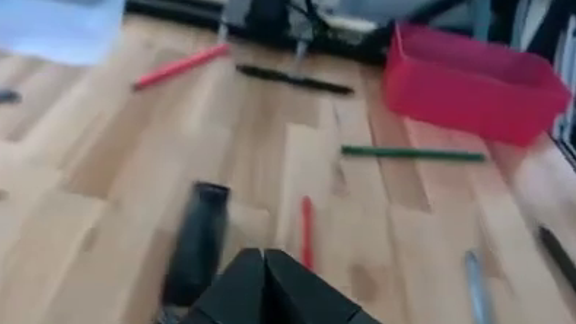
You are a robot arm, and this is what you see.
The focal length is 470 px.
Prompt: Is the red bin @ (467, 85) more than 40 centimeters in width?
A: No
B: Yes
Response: A

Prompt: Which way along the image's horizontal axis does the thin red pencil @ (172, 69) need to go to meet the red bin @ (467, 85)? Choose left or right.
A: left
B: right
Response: B

